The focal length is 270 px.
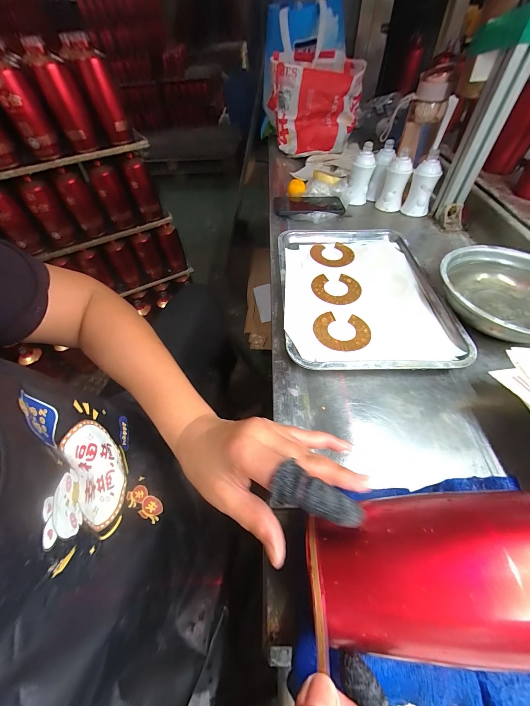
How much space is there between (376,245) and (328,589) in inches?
22.02

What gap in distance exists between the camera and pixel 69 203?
0.85 meters

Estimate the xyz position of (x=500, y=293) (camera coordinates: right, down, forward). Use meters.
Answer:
(0.382, -0.097, 0.434)

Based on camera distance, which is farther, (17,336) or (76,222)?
(76,222)

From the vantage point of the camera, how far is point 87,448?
224 millimetres

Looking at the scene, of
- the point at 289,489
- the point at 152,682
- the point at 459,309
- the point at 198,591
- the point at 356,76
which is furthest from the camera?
the point at 356,76

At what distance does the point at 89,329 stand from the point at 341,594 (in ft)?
1.02

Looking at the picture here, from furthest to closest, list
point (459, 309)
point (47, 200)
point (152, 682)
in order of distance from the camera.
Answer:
1. point (47, 200)
2. point (459, 309)
3. point (152, 682)

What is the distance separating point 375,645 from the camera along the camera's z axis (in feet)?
0.50

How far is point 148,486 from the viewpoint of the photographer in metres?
0.27

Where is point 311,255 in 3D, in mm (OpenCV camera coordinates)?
(92, -194, 535)

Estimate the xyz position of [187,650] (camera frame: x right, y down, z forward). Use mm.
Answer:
(-71, 273, 246)

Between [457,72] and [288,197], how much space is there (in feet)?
1.23

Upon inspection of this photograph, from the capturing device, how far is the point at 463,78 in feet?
1.62

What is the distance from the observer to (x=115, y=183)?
0.86 m

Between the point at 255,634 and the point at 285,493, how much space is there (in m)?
0.27

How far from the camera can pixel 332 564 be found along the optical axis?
0.16m

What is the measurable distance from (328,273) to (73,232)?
0.90 m

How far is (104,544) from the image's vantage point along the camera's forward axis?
210mm

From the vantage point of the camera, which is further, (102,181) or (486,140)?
(102,181)

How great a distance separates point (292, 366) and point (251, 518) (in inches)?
8.08

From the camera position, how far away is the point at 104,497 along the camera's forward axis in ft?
0.75

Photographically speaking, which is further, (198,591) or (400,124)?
(400,124)
